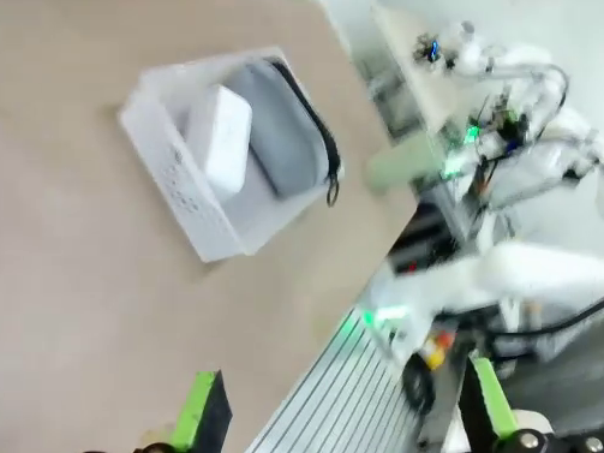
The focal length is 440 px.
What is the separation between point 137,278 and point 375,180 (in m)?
0.613

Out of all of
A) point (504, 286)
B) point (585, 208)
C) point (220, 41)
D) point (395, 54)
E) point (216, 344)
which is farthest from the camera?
point (585, 208)

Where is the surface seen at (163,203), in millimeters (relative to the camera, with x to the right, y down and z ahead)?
(-154, -26, 471)

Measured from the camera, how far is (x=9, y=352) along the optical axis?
0.938ft

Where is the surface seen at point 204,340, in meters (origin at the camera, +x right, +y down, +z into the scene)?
(-0.106, 0.123, 0.453)

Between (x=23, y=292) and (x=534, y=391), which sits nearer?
(x=23, y=292)

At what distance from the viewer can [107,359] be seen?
35.7 centimetres

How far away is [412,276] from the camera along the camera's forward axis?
1.008 m

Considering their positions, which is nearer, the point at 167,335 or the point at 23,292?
the point at 23,292

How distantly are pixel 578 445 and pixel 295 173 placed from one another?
1.766 ft

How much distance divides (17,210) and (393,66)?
5.924 ft

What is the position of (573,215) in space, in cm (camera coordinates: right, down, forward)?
(226.2, -10.9, 315.3)

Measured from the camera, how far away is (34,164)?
356mm

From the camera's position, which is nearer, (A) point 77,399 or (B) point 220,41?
(A) point 77,399

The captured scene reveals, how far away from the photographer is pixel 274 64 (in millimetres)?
570

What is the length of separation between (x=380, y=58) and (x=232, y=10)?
1321 mm

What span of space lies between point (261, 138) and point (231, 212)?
118mm

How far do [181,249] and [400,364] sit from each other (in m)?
0.763

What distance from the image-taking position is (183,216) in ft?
1.550

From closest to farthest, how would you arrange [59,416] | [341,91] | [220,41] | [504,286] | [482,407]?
[482,407], [59,416], [220,41], [504,286], [341,91]

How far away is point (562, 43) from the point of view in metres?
2.636

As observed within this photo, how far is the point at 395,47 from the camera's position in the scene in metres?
1.854

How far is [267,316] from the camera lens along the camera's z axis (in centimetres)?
54.1
